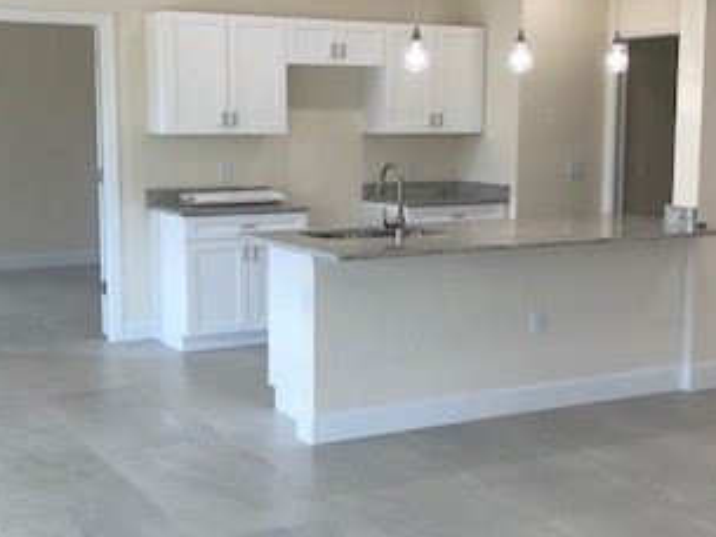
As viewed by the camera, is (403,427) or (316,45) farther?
(316,45)

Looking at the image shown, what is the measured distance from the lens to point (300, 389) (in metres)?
5.14

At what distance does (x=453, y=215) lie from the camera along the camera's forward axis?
767 cm

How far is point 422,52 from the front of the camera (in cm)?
548

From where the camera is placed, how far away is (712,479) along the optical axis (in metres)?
4.52

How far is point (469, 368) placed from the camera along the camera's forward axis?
17.8 feet

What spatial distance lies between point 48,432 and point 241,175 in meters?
2.80

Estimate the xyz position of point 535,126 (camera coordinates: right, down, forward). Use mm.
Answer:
(1273, -1019, 7797)

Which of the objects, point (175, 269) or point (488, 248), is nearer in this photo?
point (488, 248)

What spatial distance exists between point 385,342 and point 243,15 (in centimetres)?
292

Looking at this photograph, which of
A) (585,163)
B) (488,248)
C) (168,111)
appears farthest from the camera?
(585,163)

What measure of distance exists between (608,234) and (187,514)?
2.62 meters

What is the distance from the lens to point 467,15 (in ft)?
26.4

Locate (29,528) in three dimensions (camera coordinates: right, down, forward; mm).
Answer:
(-1186, 941, 3946)

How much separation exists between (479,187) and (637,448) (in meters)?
3.44

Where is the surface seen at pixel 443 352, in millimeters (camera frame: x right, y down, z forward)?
(422, 410, 5338)

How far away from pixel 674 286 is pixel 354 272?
2.00m

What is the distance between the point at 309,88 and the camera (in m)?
7.64

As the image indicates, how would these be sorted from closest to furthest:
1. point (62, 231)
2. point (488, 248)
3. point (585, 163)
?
point (488, 248) → point (585, 163) → point (62, 231)

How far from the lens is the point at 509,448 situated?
495 centimetres

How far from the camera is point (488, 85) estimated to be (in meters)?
7.94

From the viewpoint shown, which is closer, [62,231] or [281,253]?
[281,253]

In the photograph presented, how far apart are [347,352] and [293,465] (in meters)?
0.63
